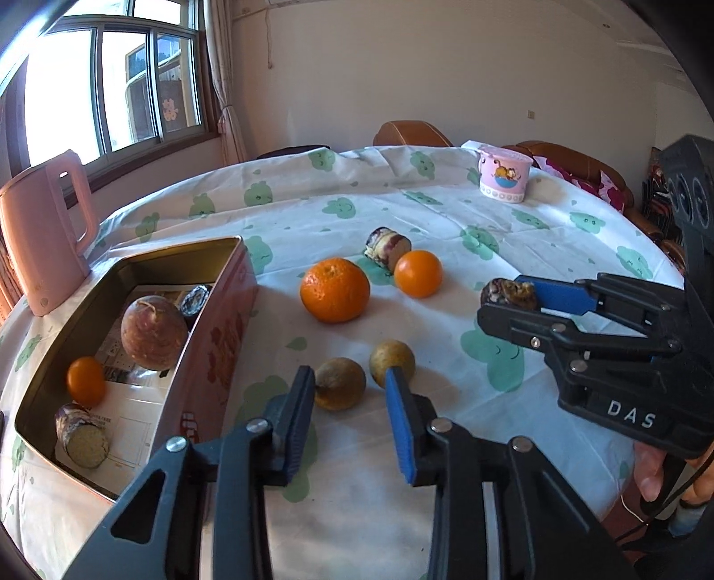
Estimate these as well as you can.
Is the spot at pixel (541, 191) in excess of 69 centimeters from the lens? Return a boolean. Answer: False
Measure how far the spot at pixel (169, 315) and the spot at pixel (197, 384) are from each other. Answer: 5.6 centimeters
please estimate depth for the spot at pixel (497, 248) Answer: 25.4 centimeters
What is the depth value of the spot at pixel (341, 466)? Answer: 11.1 centimeters
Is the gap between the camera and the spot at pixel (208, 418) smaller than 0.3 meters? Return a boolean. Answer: True
